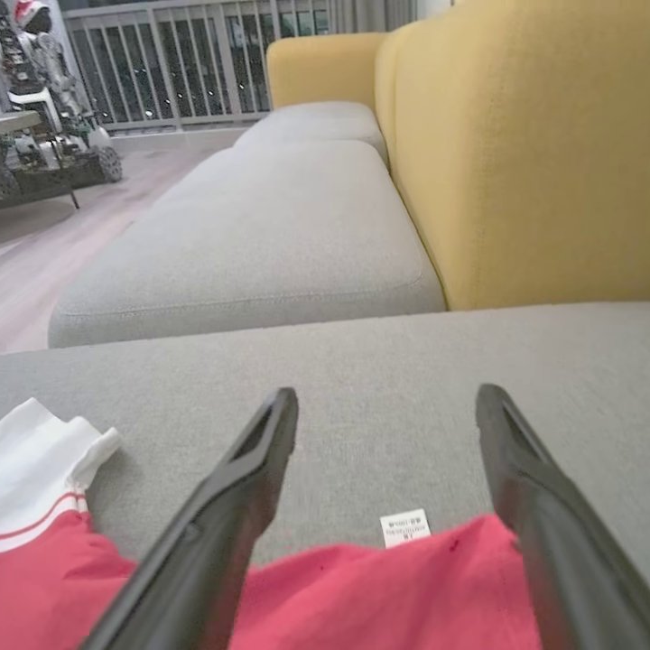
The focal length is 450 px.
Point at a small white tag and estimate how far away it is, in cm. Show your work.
Location: (403, 526)
Endpoints: (383, 532), (427, 522)
Size in the image = sqrt((427 - 383)^2 + (532 - 522)^2) = 45 px
True size ≈ 2.5 cm
Depth = focal length * true size / size in the image = 450 * 2.5 / 45 = 25.0 cm
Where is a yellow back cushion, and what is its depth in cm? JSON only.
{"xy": [564, 97], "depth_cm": 45.8}
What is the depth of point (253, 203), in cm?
83.4
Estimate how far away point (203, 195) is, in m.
0.90
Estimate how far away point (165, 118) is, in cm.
352.0
